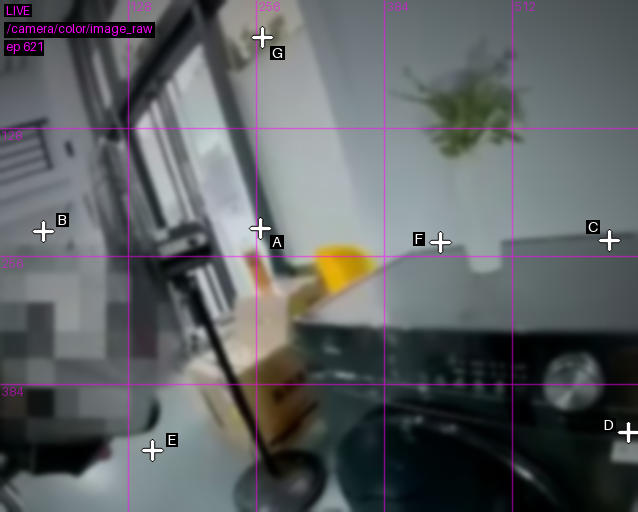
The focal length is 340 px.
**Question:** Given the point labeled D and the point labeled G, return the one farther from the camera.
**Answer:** the point labeled G

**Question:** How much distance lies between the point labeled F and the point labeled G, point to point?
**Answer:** 1.57 m

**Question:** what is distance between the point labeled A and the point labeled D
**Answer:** 2.16 m

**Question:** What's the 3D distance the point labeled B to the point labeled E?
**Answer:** 4.15 m

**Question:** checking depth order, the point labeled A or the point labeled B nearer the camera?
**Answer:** the point labeled A

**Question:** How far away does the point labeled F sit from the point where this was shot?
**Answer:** 1.18 m

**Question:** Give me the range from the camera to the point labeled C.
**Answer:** 0.58 m

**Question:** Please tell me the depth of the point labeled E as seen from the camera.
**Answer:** 1.77 m

